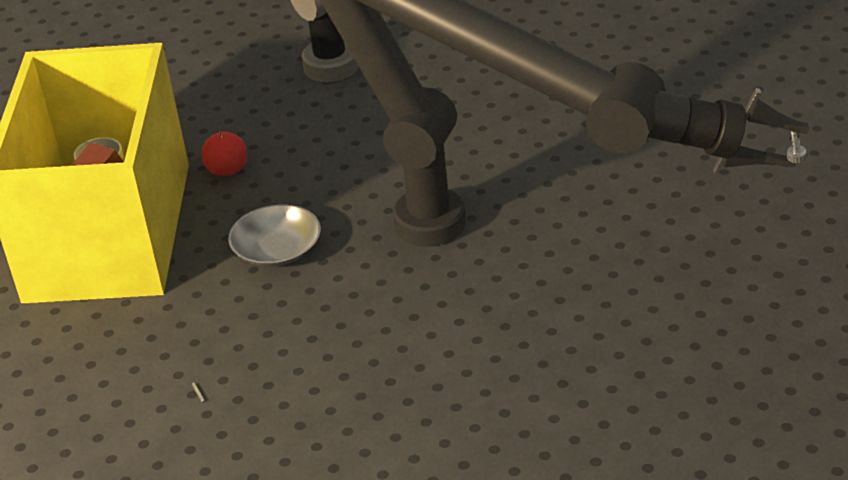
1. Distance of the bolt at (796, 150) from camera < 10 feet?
Yes.
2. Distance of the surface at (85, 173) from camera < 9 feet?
Yes.
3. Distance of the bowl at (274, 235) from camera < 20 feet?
Yes.
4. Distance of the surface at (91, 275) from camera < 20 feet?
Yes.
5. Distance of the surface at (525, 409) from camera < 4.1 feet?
No.
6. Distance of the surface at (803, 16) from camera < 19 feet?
Yes.
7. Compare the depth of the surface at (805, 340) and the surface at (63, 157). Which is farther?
The surface at (63, 157).
